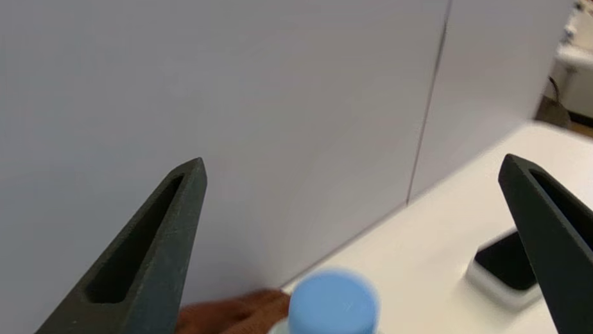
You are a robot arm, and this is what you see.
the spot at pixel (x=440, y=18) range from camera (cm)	38
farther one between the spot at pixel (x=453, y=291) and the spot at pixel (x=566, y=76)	spot at pixel (x=566, y=76)
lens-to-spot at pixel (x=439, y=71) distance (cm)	42
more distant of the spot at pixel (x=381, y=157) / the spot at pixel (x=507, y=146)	spot at pixel (x=507, y=146)
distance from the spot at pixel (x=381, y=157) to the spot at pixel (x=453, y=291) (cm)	15
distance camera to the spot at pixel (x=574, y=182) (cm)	53
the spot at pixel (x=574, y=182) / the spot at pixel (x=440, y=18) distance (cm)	33
